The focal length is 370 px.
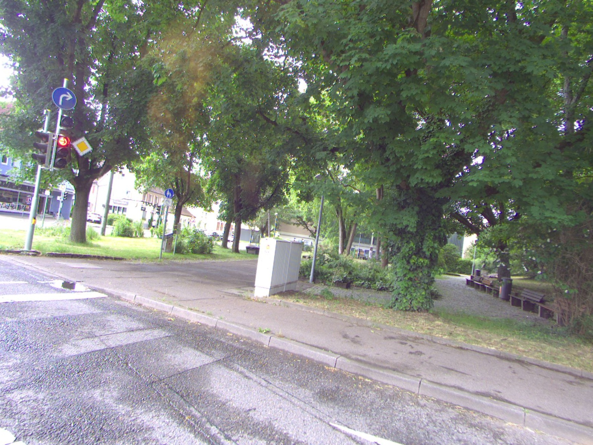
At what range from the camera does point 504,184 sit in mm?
6073

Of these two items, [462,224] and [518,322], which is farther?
[462,224]

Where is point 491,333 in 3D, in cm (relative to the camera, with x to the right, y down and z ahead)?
(416, 227, 779)

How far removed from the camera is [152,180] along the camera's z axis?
25.6 m

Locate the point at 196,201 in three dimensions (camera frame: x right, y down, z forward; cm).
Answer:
(-860, -173, 3143)

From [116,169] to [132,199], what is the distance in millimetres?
46964

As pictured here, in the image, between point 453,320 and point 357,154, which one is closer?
point 357,154

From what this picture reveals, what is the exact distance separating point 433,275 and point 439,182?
2803 millimetres

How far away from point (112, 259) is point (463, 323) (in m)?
11.4

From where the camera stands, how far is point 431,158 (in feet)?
20.5

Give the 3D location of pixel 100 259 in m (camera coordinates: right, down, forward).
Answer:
(-6.68, 1.22, 12.39)

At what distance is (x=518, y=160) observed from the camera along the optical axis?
217 inches

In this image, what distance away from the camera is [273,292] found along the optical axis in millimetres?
8528

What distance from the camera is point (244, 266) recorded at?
17.8 meters

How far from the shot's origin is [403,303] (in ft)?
27.9

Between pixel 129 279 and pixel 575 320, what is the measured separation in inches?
396

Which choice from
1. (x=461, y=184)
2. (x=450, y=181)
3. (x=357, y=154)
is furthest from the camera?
(x=450, y=181)

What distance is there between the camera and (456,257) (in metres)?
42.8

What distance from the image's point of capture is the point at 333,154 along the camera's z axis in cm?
1015

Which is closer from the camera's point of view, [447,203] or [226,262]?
[447,203]

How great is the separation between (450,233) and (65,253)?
1133cm

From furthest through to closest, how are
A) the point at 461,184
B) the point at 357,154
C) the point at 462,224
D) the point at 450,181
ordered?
the point at 462,224 → the point at 450,181 → the point at 357,154 → the point at 461,184

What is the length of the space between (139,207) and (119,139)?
46.9 metres
